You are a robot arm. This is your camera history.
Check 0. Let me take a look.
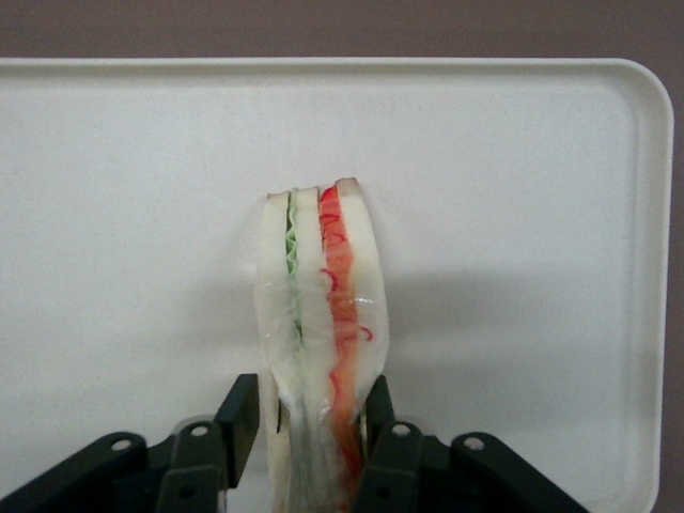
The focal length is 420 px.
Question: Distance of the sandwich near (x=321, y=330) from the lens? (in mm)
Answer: Depth: 150 millimeters.

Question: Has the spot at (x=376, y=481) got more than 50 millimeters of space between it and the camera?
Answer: Yep.

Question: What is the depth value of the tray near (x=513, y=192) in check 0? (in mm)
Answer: Roughly 217 millimeters from the viewpoint.

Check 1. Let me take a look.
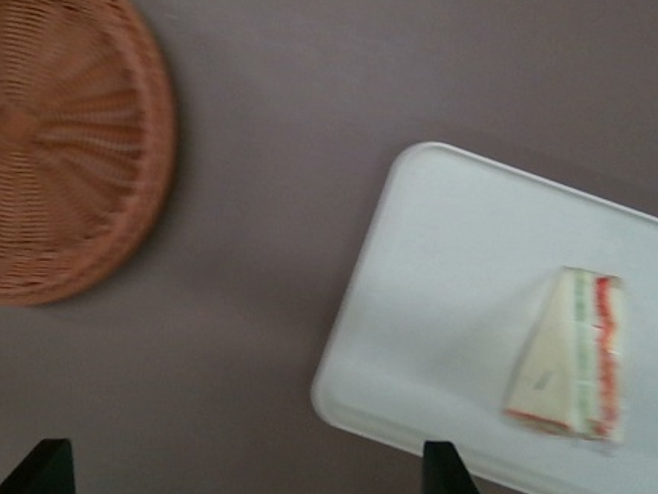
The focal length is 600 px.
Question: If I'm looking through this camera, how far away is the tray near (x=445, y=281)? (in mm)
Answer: 518 millimeters or so.

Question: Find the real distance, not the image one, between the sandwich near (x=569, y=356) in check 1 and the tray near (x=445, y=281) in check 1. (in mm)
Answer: I get 125 millimeters.

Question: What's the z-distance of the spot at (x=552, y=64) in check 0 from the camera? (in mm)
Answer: That's 208 millimeters.

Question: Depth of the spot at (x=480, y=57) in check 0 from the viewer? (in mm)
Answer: It's about 211 millimeters away.

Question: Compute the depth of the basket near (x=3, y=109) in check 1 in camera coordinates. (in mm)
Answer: That's 501 millimeters.

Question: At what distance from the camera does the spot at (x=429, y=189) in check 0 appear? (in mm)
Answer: It's about 213 millimeters away.

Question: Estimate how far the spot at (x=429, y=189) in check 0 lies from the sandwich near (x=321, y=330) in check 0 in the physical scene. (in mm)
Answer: The distance is about 102 millimeters.

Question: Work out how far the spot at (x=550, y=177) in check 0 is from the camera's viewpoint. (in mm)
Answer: 218 millimeters or so.

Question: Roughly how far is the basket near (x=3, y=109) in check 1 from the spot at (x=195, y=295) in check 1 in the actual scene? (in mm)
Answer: Just about 231 millimeters.

